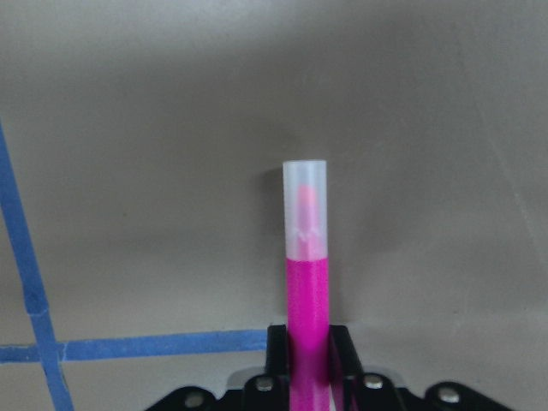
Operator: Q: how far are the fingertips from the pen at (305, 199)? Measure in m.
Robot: 0.063 m
